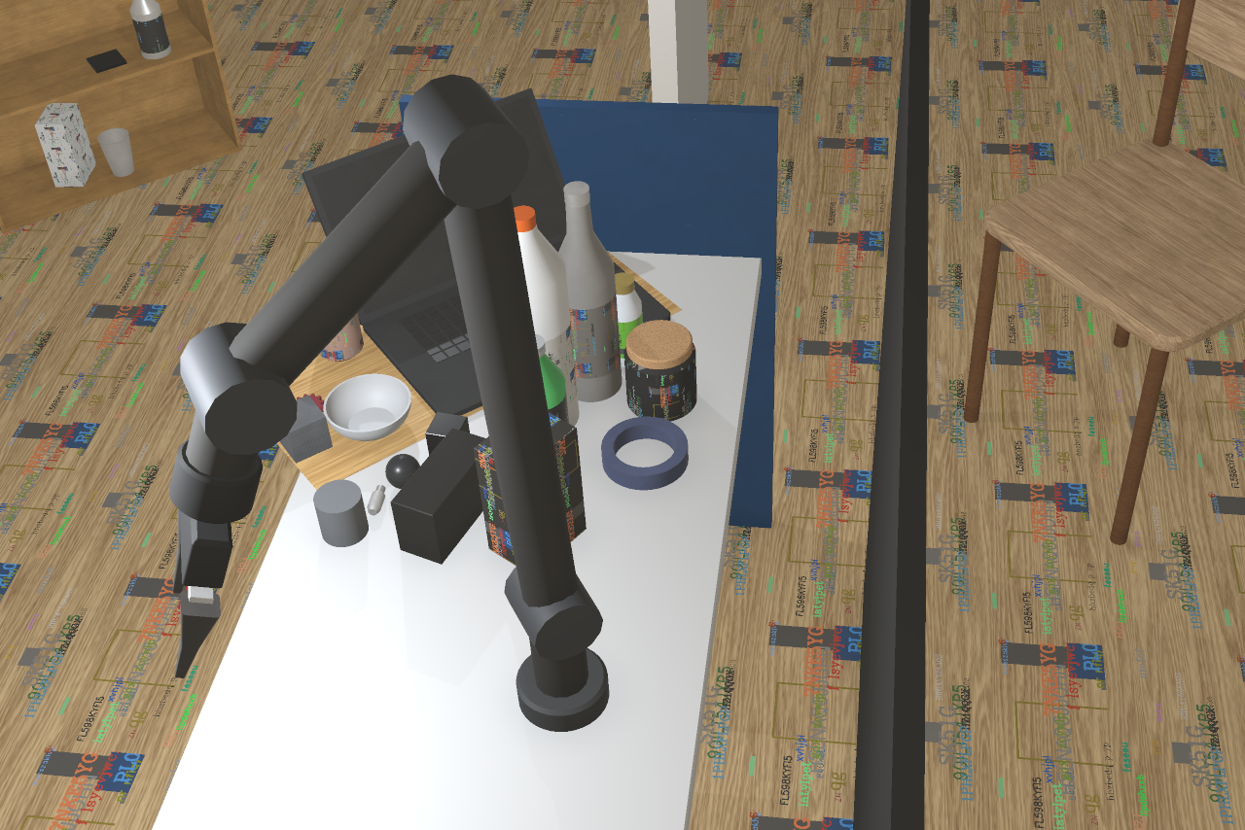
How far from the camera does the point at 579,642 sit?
5.270ft

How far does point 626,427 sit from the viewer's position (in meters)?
1.990

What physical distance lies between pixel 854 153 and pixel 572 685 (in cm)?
230.8

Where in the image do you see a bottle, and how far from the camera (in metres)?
(590,300), 1.956 metres

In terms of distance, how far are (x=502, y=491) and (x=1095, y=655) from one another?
1.447m

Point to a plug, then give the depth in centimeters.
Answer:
[376, 501], 192.8 centimeters

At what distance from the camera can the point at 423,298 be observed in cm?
222.3

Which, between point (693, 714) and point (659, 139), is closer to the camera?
point (693, 714)

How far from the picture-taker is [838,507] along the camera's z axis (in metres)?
2.873

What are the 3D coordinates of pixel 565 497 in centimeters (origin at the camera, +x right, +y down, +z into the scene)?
(-6.4, 9.3, 183.1)

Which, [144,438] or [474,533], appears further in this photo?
[144,438]

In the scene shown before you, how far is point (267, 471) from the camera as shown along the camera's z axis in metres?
3.019

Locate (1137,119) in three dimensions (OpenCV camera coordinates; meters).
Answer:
(1.197, -0.688, 3.760)

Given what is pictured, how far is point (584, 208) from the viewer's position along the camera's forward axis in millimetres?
1896

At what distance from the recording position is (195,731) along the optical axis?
5.598 feet

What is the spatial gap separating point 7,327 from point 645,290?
1768 mm

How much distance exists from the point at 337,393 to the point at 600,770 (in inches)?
25.95

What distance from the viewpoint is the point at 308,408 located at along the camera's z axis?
2005mm

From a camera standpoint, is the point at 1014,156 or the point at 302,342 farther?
the point at 1014,156
